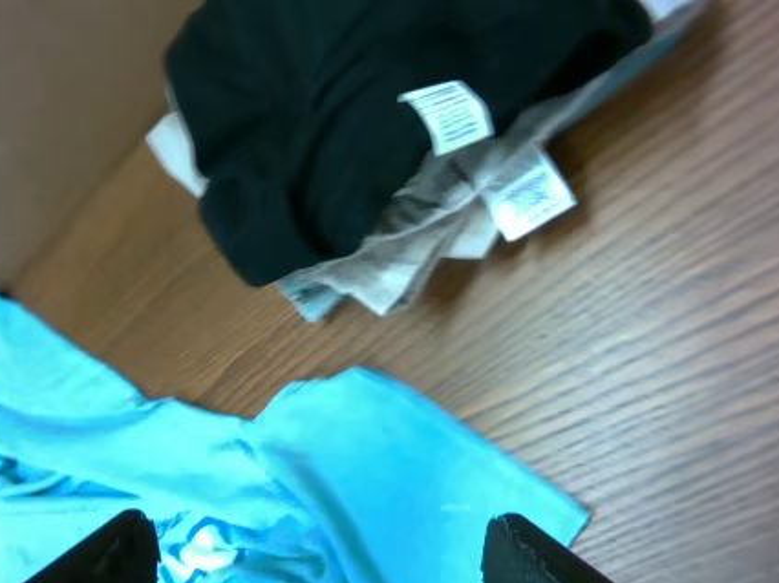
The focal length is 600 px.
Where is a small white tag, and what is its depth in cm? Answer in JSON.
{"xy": [447, 103], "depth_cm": 24.7}
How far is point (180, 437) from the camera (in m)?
0.474
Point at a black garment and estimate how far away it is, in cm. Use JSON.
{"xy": [293, 70], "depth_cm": 32.9}
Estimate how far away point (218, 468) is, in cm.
45.1
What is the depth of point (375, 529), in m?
0.370
